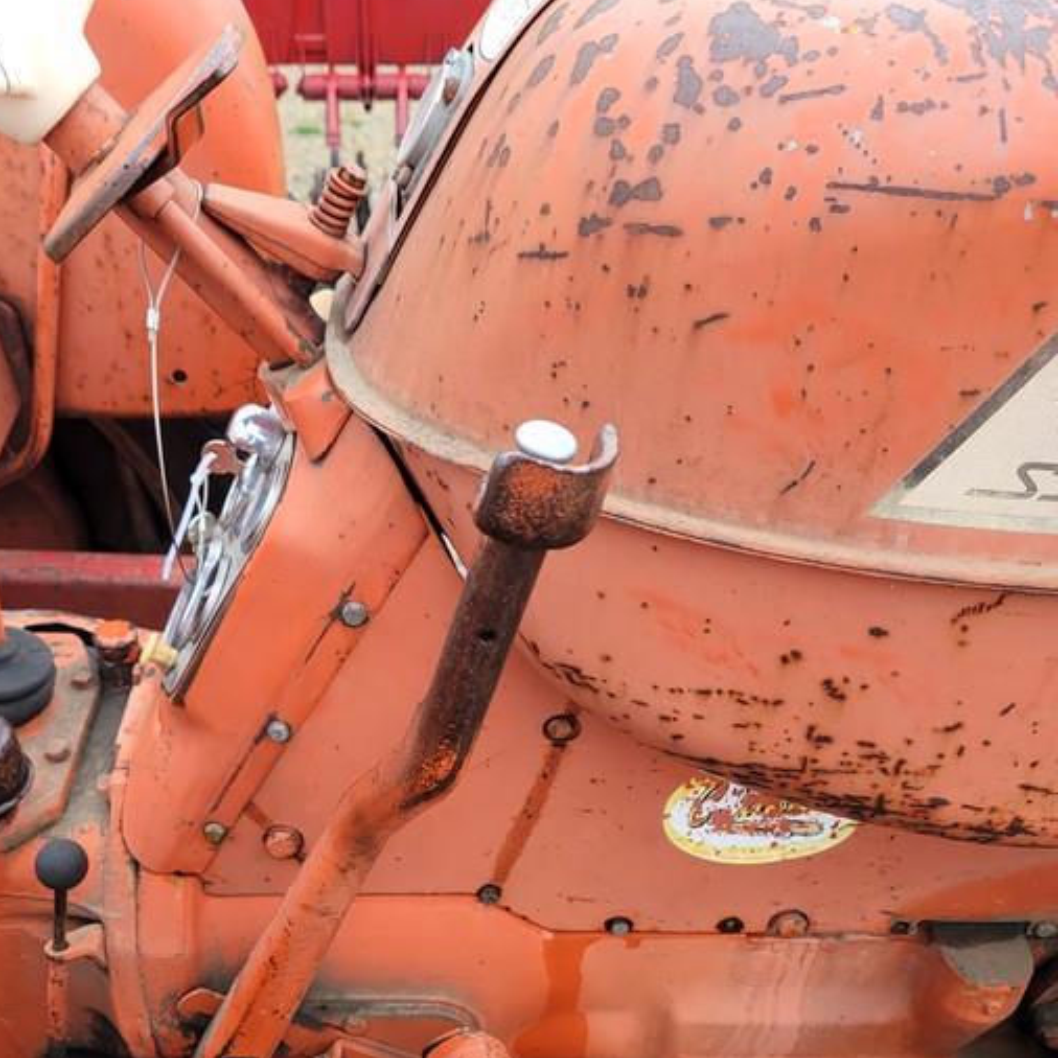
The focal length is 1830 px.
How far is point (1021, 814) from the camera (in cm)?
103.3
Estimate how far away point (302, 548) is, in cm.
109.0
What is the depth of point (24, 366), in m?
1.725
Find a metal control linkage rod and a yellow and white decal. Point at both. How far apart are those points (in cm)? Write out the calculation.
Metal control linkage rod: at (394, 785), depth ≈ 98.5 cm
Yellow and white decal: at (747, 824), depth ≈ 114.7 cm
Offset in the image plane ≈ 21.9 cm
Depth offset = 114.7 - 98.5 = 16.2 cm
Straight-line distance = √(offset in the image plane² + depth offset²) = √(21.9² + 16.2²) = 27.2 cm
